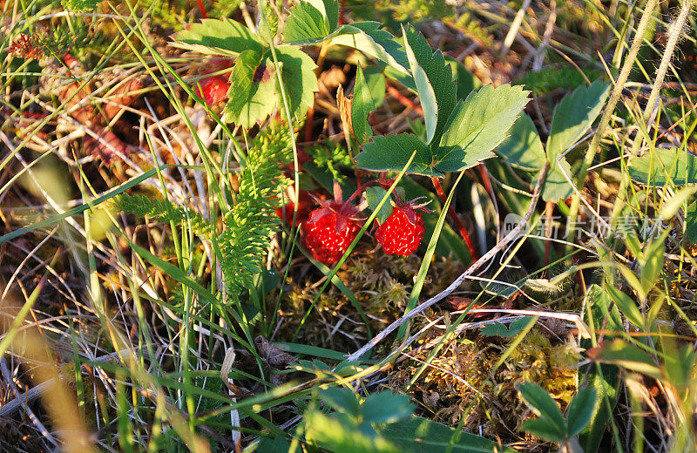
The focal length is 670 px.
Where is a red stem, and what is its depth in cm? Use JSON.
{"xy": [456, 219], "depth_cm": 16.2}
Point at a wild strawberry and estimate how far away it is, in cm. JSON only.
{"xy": [331, 230], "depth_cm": 15.0}
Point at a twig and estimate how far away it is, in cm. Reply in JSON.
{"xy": [460, 278], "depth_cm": 14.7}
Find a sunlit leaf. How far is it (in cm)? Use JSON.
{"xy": [218, 38], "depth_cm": 15.7}
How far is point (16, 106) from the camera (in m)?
0.189
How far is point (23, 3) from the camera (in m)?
0.186
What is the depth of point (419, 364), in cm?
14.8
